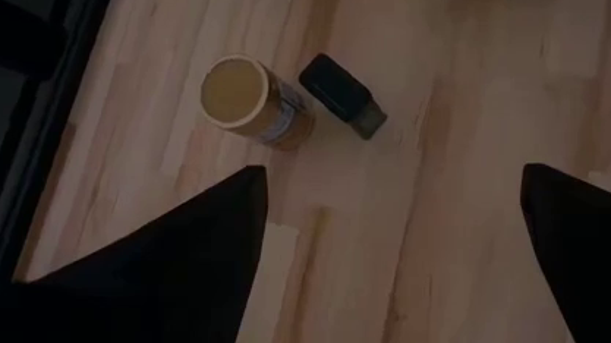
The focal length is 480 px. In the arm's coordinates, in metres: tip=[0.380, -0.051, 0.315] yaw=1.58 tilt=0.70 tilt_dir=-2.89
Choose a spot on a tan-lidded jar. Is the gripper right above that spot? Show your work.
Tan-lidded jar: at (252, 104)
Spot straight below the gripper: (443, 246)
Gap right in the image ≈ -0.130 m
Gap up in the image ≈ 0.098 m
Image right, in the arm's axes = (cos(yaw), sin(yaw)) = (cos(1.58), sin(1.58)) = (-0.009, 1.000)
Image up, in the arm's axes = (-sin(yaw), cos(yaw)) = (-1.000, -0.009)
Move = gap right × image right + gap up × image up = -0.130 × (-0.009, 1.000) + 0.098 × (-1.000, -0.009) = (-0.097, -0.131) m
Goal = tip + move = (0.380, -0.051) + (-0.097, -0.131) = (0.283, -0.182) m
Length of the move = √((-0.097)² + (-0.131)²) = 0.163 m
Lined up (within 0.02 m)? 0.163 ≥ 0.02, so no
